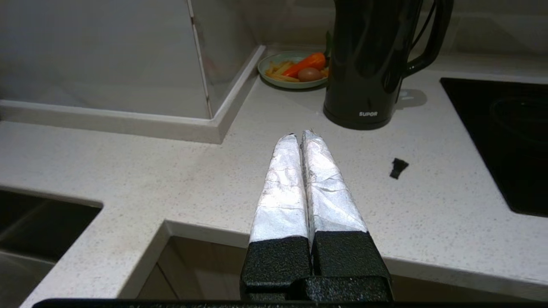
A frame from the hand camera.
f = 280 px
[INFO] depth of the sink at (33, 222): 19 inches.
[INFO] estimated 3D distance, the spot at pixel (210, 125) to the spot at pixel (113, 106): 8 inches.
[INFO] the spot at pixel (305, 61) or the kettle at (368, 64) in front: The kettle at (368, 64).
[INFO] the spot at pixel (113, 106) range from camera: 20 inches.
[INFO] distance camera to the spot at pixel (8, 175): 18 inches.
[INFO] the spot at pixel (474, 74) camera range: 28 inches.
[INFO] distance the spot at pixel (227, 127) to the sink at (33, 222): 15 inches.
